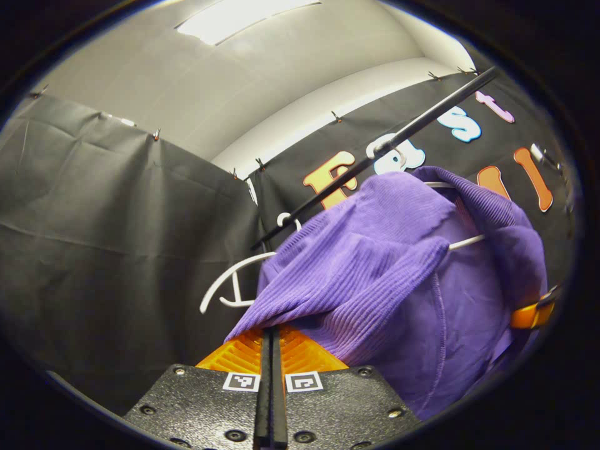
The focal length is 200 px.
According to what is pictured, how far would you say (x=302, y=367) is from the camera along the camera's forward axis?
0.248ft

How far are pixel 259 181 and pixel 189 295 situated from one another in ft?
3.022

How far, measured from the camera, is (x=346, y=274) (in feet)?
0.406

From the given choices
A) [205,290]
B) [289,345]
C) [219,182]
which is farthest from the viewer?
[219,182]

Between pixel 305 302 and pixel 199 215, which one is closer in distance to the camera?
pixel 305 302

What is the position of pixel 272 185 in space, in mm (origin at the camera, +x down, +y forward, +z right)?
(-264, 1155, -161)

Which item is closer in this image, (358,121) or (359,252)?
(359,252)

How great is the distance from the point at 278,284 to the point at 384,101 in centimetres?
131.9

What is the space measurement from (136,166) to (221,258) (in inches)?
20.91

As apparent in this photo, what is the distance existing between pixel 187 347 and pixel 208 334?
93mm

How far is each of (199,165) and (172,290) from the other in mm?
717

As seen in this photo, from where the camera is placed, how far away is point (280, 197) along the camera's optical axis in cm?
110.2

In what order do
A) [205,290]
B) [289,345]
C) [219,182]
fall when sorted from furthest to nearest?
1. [219,182]
2. [205,290]
3. [289,345]

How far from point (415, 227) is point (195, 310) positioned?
62.0 cm

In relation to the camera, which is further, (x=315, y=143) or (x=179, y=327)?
(x=315, y=143)

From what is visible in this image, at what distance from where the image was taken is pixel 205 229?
72.5 centimetres

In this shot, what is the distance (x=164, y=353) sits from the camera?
0.322m

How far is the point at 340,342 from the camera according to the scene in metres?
0.108

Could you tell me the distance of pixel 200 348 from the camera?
428 millimetres

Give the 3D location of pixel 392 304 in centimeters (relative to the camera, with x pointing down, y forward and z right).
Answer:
(5.3, 10.2, 5.7)

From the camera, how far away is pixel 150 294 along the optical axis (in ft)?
1.299

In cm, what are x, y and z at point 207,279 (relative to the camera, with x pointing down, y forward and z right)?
(21.7, 61.4, -31.4)

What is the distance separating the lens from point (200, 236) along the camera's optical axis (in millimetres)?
685
